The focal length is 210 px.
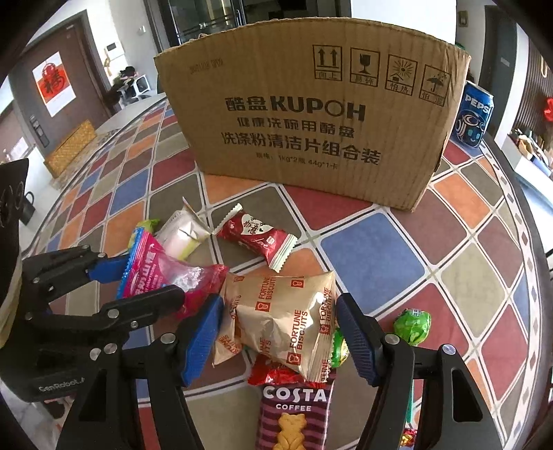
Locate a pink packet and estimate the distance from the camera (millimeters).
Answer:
[155, 273], 124 millimeters

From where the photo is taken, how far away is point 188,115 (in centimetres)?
15.5

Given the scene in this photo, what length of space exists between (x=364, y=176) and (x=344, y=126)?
47 millimetres

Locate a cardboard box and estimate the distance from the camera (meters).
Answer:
(311,131), 0.139 meters

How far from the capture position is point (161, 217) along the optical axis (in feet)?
0.670

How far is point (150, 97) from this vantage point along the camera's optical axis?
66.6cm

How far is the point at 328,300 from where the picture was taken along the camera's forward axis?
0.112 meters

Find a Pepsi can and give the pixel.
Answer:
(472,114)

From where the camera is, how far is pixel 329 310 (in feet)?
0.358

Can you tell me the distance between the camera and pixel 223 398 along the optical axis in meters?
0.108

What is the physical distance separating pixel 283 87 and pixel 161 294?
150mm

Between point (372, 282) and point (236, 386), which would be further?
point (372, 282)

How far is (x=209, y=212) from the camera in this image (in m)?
0.197

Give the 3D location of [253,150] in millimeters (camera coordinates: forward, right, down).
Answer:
(175, -23, -77)

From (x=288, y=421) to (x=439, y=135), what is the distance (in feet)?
0.650

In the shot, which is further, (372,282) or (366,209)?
(366,209)

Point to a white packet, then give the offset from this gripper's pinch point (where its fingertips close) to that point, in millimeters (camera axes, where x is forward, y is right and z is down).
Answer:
[181,235], offset (20, -75, -39)

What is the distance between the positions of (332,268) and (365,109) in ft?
0.368

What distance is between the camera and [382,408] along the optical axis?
4.2 cm

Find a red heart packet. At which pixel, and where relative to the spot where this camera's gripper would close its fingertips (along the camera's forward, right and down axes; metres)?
[257, 237], offset (0.021, -0.017, -0.037)

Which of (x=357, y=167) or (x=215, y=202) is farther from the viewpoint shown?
(x=215, y=202)

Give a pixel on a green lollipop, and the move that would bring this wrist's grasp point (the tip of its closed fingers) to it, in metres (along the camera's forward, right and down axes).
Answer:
[412,325], offset (-0.030, 0.077, 0.014)

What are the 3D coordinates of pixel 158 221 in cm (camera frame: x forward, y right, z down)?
(19.7, -12.7, -1.8)
